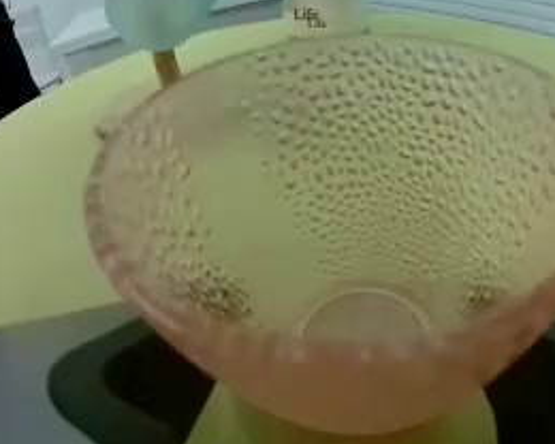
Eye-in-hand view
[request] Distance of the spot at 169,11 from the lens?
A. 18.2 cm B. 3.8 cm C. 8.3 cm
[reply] A
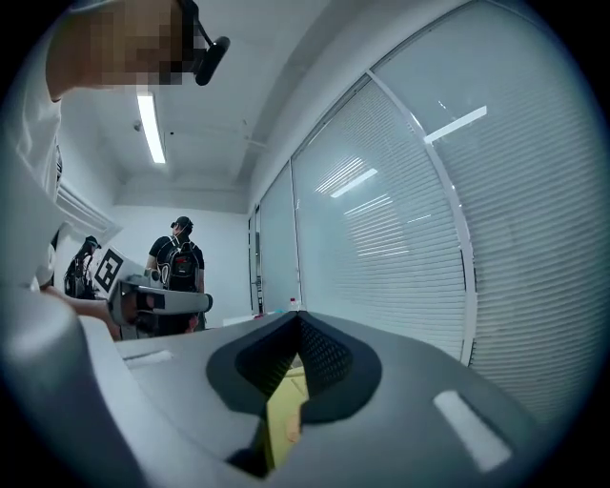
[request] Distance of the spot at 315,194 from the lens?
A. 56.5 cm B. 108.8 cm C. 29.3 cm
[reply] B
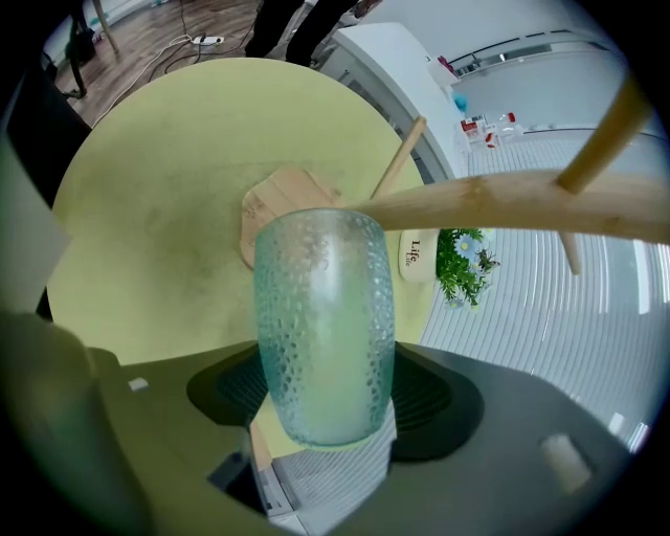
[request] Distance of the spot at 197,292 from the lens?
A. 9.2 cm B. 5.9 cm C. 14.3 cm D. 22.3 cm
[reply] C
